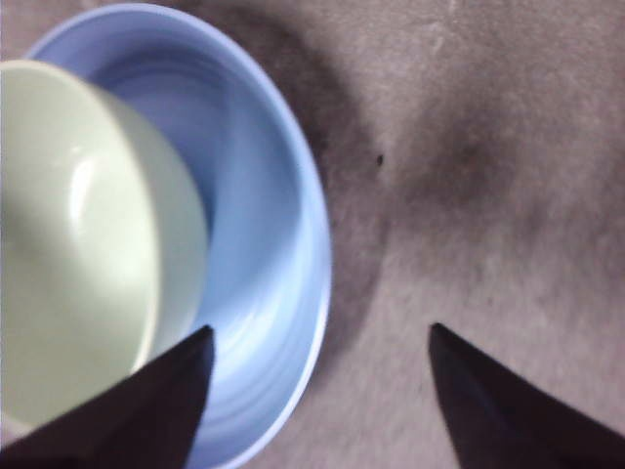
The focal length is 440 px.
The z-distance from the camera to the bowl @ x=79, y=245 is 223 mm.
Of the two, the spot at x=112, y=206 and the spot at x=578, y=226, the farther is the spot at x=112, y=206.
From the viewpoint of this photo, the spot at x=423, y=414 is 168 mm away.
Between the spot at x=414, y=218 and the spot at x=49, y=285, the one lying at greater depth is the spot at x=49, y=285.
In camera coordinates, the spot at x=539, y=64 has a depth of 143 mm.
